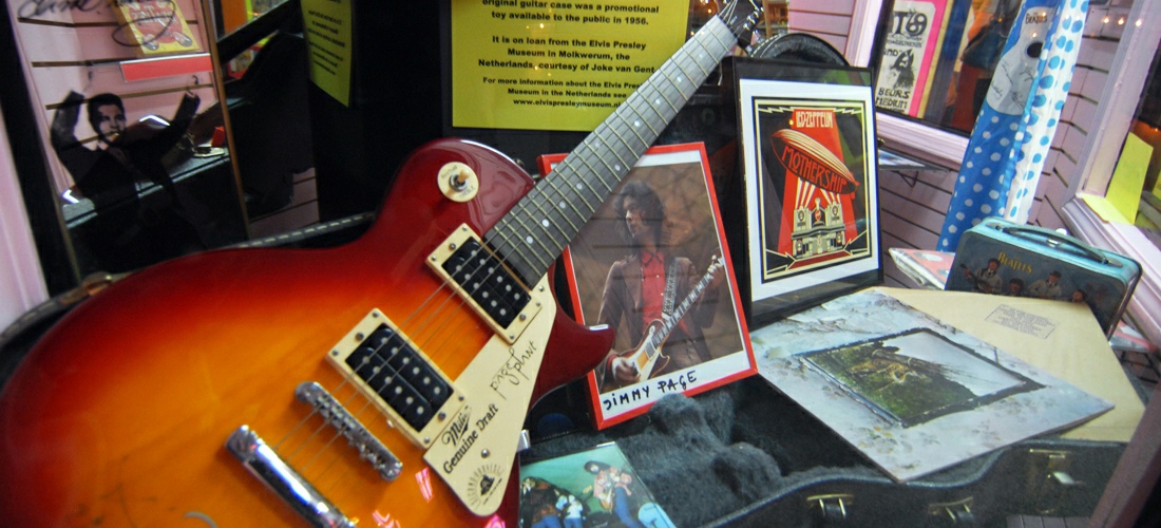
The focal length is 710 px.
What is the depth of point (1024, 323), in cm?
94.2
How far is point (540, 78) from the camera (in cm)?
78.7
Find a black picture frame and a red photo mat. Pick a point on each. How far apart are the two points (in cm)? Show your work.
Black picture frame: pixel (773, 212), depth ≈ 96.7 cm
Red photo mat: pixel (678, 241), depth ≈ 88.2 cm
Gap in the image plane ≈ 14.6 cm
Depth gap = 96.7 - 88.2 = 8.5 cm
Distance = √(gap in the image plane² + depth gap²) = √(14.6² + 8.5²) = 16.9 cm
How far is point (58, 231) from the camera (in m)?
0.520
